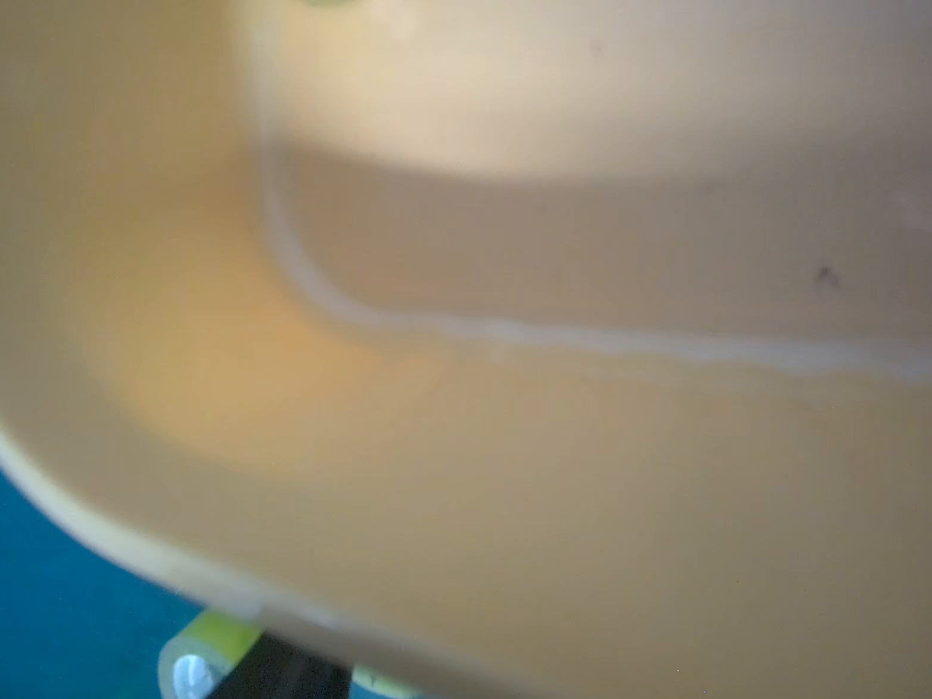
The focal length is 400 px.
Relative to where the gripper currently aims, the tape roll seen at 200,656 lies 80 millimetres left and 54 millimetres down.
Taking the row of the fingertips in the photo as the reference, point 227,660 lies below it.
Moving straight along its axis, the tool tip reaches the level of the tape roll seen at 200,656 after 10 millimetres.
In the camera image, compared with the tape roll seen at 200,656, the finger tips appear higher.
